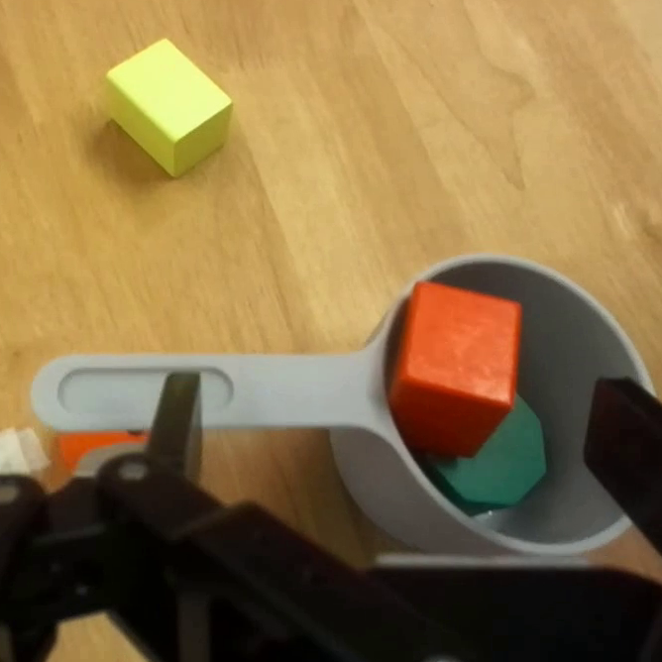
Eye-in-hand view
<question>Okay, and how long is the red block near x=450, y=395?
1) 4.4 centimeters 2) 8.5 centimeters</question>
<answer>1</answer>
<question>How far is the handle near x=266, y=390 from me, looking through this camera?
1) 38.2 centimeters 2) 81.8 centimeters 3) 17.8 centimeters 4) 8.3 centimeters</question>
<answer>3</answer>
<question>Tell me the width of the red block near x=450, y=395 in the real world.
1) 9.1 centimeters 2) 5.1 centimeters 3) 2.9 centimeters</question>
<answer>3</answer>
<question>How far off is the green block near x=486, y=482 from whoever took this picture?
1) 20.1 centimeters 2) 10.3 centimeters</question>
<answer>1</answer>
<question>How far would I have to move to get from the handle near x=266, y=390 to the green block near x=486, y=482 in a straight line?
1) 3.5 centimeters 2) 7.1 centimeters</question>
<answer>2</answer>
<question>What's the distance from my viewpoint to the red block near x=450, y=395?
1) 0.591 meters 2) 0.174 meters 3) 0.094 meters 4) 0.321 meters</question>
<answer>2</answer>
